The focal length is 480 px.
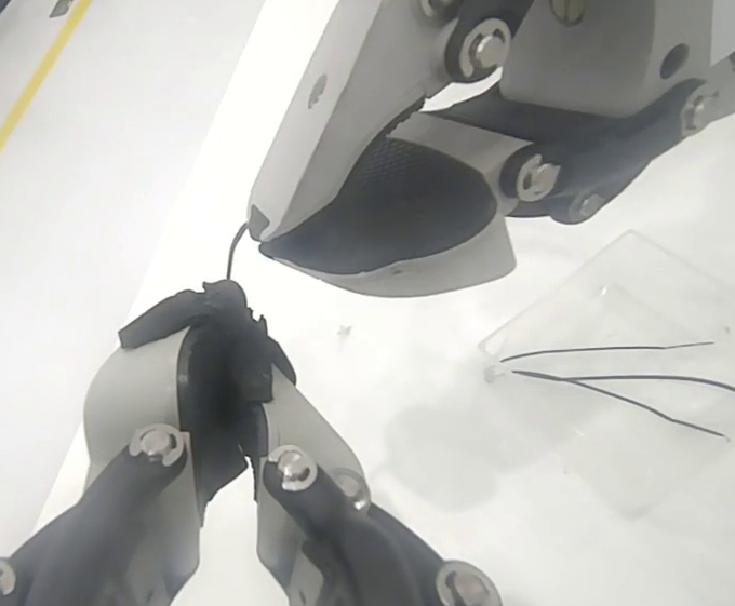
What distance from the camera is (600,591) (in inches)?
9.69

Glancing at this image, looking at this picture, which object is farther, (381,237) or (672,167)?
(672,167)

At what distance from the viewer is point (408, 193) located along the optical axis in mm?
104

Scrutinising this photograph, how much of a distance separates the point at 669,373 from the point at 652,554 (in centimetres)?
8.8

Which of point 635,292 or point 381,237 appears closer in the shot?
point 381,237

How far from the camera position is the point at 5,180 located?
1.587 m

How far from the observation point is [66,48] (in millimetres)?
1891

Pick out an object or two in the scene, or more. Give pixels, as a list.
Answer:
- zip tie [231, 255]

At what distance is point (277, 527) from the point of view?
0.287 ft

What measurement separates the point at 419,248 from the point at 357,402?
0.219 m

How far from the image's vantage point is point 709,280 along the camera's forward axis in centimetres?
31.2

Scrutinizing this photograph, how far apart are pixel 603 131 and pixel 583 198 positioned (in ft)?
0.046

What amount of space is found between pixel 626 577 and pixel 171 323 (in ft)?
0.789

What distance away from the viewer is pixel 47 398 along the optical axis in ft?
3.698

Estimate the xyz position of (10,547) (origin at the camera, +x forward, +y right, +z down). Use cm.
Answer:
(95.0, -87.0, 60.6)

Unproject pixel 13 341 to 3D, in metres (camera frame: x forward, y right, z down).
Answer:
(1.235, -1.079, 0.115)

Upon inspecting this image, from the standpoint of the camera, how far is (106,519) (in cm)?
6.8

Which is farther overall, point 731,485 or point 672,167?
point 672,167
